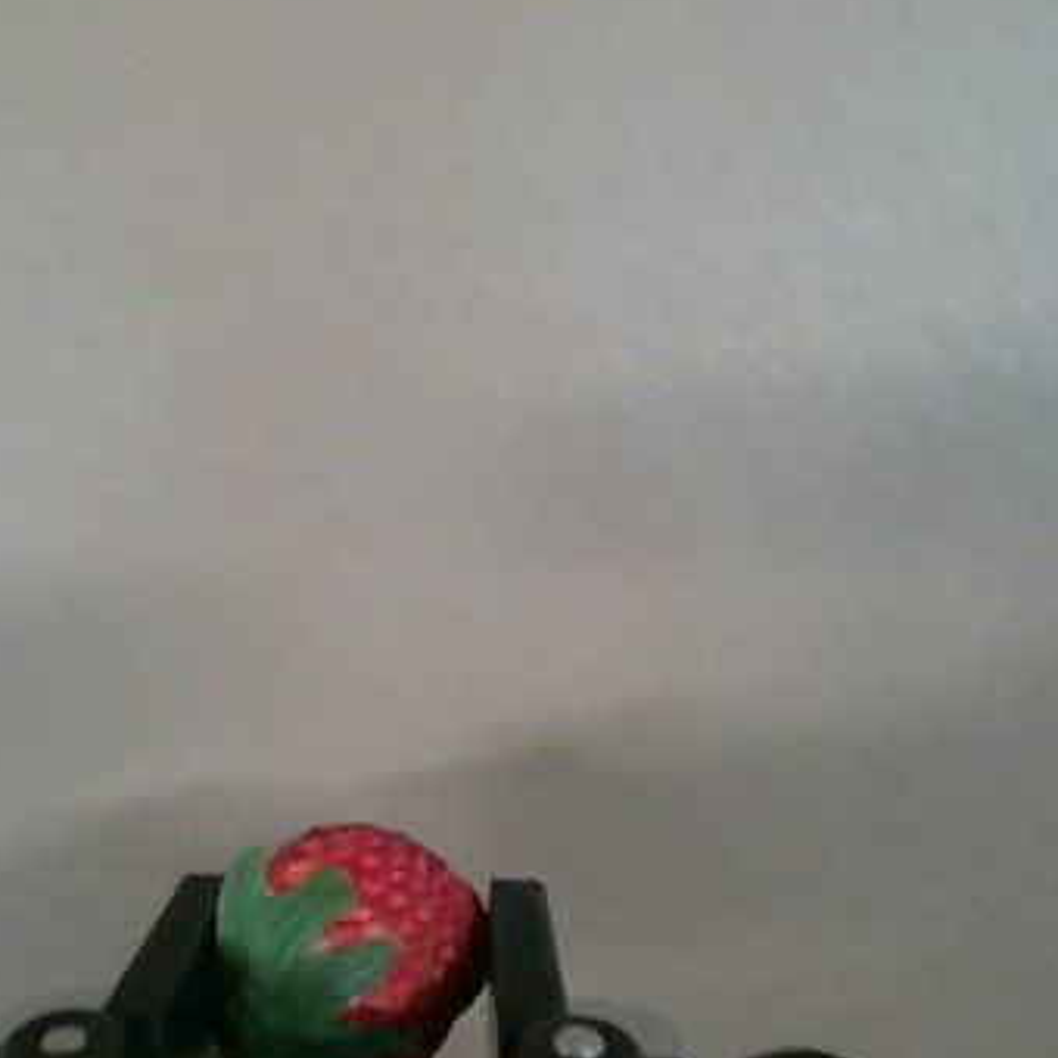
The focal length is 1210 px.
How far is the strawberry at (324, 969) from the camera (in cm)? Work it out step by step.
Physical size: about 3.0 cm
Endpoints: (216, 969), (483, 969)
Apparent size = 483 - 216 = 267 px
Distance from the camera = focal length * physical size / apparent size = 1210 * 3.0 / 267 = 13.6 cm
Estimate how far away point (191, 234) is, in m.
0.203
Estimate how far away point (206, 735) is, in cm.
20.8
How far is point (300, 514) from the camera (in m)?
0.207
